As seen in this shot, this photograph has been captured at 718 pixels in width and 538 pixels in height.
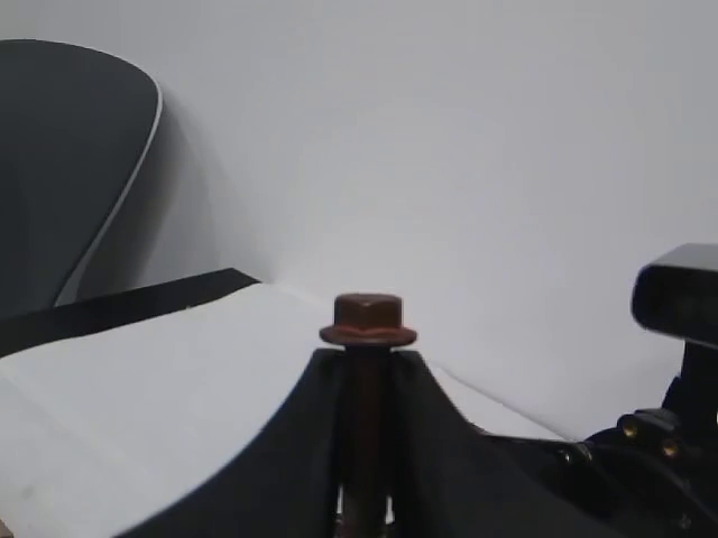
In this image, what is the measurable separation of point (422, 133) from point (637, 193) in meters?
0.233

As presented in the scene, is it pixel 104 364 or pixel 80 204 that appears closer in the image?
pixel 104 364

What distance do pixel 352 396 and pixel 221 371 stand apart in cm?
48.0

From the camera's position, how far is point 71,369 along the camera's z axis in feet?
1.638

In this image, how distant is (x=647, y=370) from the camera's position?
1.808 ft

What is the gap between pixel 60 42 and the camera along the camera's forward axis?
0.893m

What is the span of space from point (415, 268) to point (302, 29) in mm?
332

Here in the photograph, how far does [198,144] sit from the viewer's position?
0.837 m

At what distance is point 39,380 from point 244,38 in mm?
496

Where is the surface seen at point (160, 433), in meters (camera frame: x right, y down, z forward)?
(-0.160, 0.152, 0.450)

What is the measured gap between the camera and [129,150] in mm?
782

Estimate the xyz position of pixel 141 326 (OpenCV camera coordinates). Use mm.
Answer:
(-233, 88, 597)

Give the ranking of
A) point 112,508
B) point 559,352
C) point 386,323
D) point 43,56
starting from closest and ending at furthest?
1. point 386,323
2. point 112,508
3. point 559,352
4. point 43,56

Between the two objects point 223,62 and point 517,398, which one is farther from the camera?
point 223,62

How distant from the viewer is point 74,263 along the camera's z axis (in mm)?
791

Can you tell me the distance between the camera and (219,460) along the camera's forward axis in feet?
1.435

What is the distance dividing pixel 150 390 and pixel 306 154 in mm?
362

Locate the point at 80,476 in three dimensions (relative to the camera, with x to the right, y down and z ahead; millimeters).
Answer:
(-194, 161, 388)

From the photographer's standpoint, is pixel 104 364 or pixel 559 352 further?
pixel 559 352

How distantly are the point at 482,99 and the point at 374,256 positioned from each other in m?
0.233

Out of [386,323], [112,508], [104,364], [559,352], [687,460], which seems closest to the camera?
[386,323]

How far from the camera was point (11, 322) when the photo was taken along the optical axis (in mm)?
550

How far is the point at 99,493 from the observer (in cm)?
37.9
